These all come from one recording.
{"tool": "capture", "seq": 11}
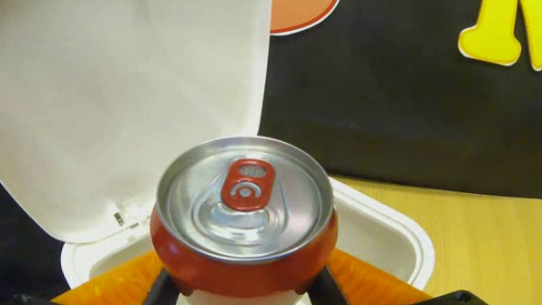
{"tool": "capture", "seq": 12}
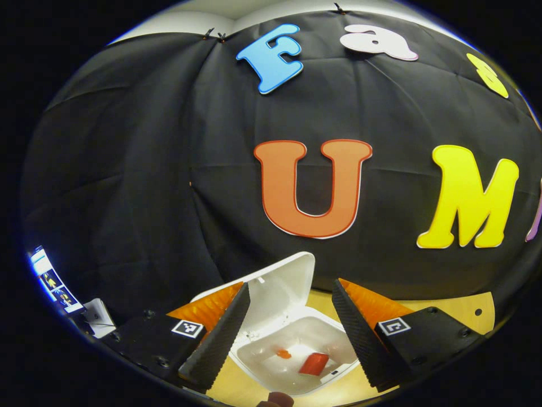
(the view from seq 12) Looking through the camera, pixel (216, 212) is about 58.7 cm away.
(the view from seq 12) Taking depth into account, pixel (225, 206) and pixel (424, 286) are 68.7 cm apart.
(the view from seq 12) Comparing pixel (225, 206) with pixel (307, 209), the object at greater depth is pixel (225, 206).
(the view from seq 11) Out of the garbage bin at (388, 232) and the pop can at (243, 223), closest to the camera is the pop can.
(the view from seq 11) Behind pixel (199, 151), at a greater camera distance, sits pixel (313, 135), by 35.9 cm.
